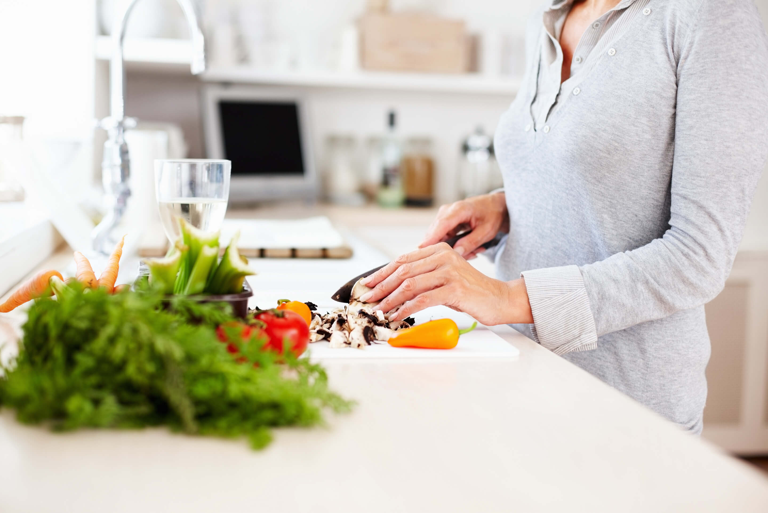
Of the orange bell pepper at column 431, row 335 and the bottle at column 391, row 168, which lies nearer to the camera?
The orange bell pepper.
How far are the mushroom slice pile at column 353, row 327 and the bottle at column 391, row 168 from each other? Use m. Roughly is fine.
2.1 m.
How far is the mushroom slice pile from where the picture was taken? Use m. Roughly is fine.
1.4 m.
The knife is how far from the camera? Use m. Roughly is fine.
1.5 m.
How much distance separates the camera from the black plastic container at column 230, row 299? Use m. Roughly is fine.
1.2 m.
Determine whether the point at column 435, row 435 is positioned at a distance of less than 0.8 m from the camera. Return a boolean.
False
